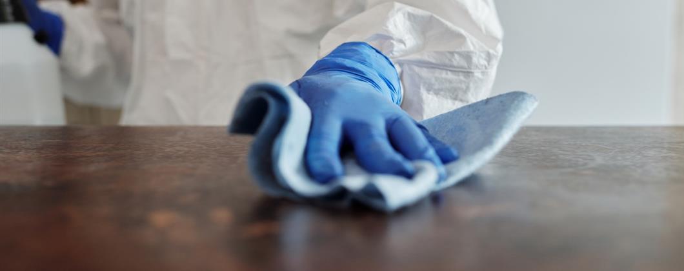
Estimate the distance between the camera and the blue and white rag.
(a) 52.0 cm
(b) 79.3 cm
(b)
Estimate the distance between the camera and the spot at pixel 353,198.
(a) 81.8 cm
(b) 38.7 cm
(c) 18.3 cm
(a)
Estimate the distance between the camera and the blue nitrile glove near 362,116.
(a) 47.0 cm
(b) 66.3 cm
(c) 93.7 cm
(c)
